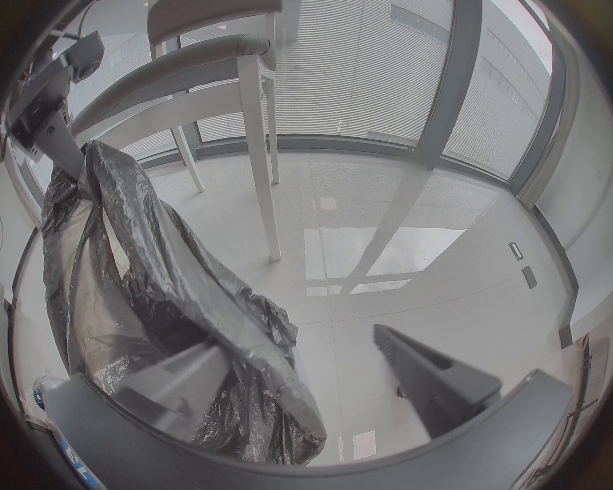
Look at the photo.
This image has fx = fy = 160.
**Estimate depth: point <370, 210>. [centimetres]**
59 centimetres

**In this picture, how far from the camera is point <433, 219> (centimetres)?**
58 centimetres

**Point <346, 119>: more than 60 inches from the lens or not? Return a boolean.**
false

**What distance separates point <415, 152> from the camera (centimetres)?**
87 centimetres

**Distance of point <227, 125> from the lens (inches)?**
30 inches

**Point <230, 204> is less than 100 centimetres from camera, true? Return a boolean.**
true

